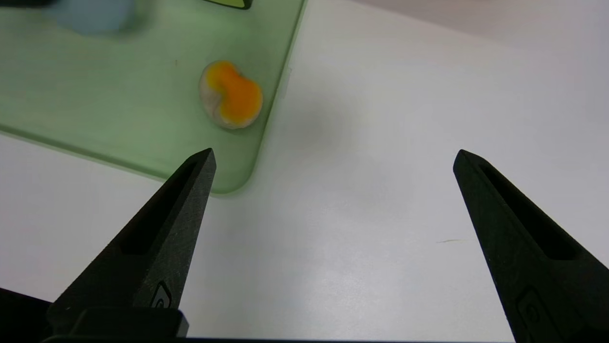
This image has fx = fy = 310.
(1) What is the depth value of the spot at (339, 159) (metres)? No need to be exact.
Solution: ~0.31 metres
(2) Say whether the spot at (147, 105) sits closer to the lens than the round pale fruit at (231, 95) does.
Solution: no
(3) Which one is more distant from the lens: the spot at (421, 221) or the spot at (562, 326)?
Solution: the spot at (421, 221)
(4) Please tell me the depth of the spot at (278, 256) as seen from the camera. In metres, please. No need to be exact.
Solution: ~0.30 metres
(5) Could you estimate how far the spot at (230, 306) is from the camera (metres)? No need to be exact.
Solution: ~0.30 metres
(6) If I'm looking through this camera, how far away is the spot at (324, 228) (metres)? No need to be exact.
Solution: ~0.30 metres
